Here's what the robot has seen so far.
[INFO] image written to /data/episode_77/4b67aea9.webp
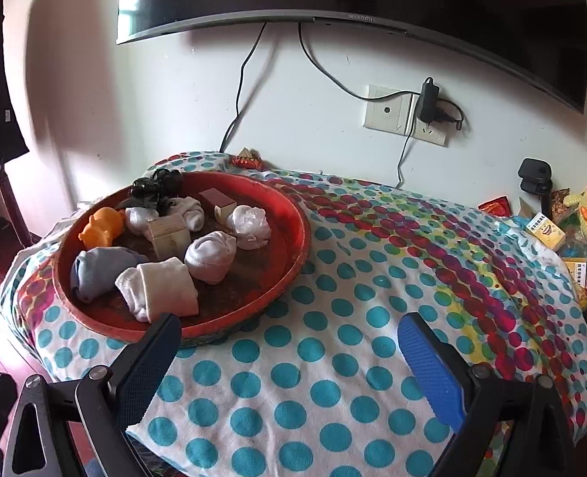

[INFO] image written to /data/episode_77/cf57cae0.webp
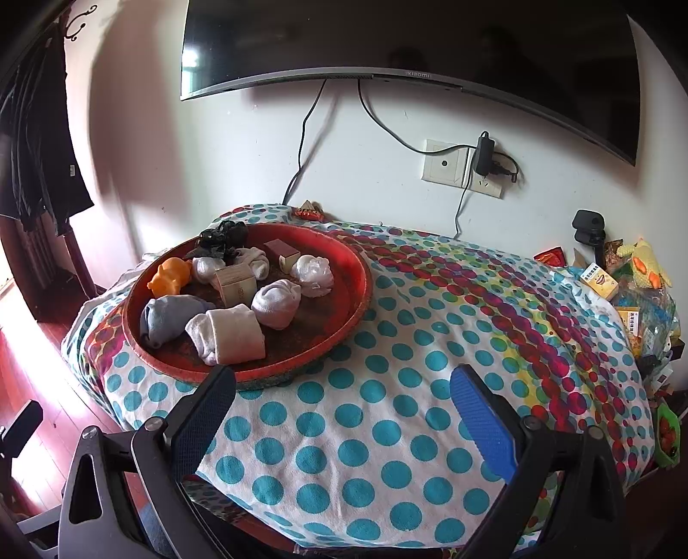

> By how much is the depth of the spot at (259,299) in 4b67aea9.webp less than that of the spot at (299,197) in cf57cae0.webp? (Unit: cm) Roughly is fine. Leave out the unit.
35
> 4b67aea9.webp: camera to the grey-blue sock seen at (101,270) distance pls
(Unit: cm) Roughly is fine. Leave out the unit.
23
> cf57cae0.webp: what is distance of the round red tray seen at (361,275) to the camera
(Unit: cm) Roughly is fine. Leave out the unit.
34
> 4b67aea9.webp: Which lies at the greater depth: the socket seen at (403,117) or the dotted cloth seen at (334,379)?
socket
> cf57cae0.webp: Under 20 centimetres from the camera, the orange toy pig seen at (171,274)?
no
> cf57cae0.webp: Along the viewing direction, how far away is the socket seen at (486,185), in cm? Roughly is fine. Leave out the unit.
44
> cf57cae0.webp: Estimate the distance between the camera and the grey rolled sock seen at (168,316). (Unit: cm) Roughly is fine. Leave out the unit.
24
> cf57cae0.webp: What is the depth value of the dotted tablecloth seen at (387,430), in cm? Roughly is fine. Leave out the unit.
20
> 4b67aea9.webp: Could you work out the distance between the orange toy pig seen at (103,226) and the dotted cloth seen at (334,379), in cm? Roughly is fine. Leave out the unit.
31
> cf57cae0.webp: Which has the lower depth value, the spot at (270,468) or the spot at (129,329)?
spot at (270,468)
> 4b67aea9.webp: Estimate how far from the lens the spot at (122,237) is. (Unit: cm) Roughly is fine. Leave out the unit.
33
